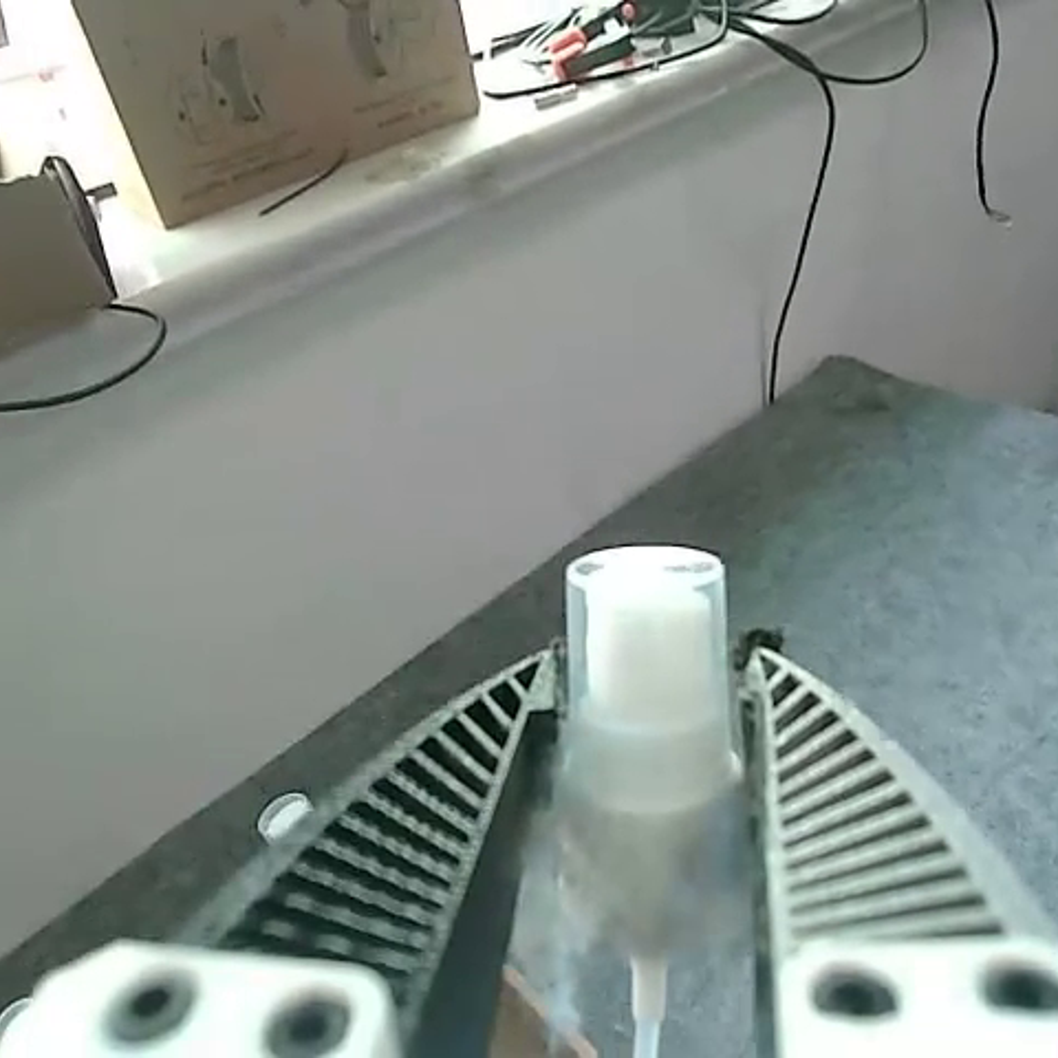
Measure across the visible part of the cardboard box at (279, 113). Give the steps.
Actual size: about 18.5 cm
Endpoints: (115, 113), (472, 113)
Size in the image = 472 - 115 = 357 px
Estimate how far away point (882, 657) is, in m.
0.526
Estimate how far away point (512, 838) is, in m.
0.112
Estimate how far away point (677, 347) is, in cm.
67.1
